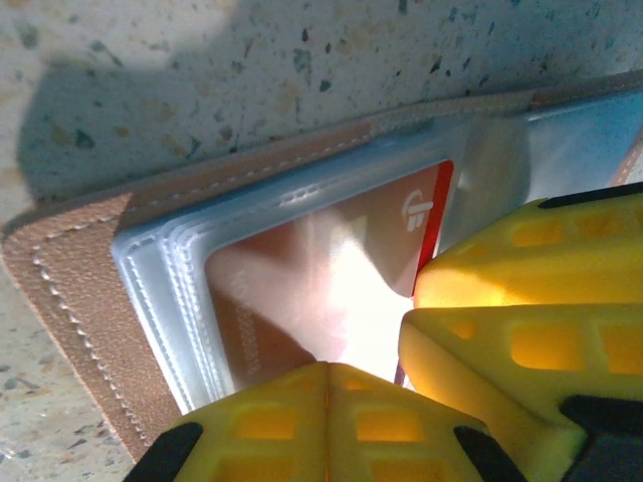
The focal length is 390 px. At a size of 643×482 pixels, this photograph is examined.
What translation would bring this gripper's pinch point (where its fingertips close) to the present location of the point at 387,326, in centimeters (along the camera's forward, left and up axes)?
(0.9, -1.6, 1.2)

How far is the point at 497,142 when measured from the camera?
0.087 m

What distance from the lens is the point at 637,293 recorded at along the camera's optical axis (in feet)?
0.253

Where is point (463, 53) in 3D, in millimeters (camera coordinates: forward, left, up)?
(79, -29, 38)

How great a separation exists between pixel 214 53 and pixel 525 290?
0.078 m

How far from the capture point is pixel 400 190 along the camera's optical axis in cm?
7.5

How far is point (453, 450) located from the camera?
5.6 centimetres

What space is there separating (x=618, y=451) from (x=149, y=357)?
0.232ft

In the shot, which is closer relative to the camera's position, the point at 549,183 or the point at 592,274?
the point at 592,274

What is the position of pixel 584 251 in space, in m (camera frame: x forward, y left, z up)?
(0.079, -0.054, -0.002)

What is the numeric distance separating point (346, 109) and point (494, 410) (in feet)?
0.183

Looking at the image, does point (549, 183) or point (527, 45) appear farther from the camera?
point (549, 183)

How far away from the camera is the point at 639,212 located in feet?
0.270

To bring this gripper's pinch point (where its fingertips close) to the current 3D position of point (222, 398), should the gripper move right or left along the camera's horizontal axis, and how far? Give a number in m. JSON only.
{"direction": "left", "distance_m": 0.020}

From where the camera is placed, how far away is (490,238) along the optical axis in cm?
9.4

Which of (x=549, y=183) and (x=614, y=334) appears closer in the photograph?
(x=614, y=334)

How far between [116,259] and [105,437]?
0.050 meters

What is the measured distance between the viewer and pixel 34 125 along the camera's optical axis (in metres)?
0.046

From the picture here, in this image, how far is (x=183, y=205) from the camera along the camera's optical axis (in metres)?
0.057

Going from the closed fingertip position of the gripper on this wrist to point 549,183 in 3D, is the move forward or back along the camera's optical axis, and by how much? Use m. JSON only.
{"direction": "forward", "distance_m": 0.018}

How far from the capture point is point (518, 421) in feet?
0.185

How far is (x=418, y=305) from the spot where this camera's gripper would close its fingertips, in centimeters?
3.0

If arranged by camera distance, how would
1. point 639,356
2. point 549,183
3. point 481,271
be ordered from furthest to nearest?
point 549,183
point 481,271
point 639,356

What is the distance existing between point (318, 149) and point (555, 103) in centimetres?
6.6

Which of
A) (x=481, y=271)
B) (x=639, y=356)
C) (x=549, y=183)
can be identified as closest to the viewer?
(x=639, y=356)

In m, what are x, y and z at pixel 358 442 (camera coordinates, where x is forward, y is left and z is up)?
(0.059, -0.006, -0.030)
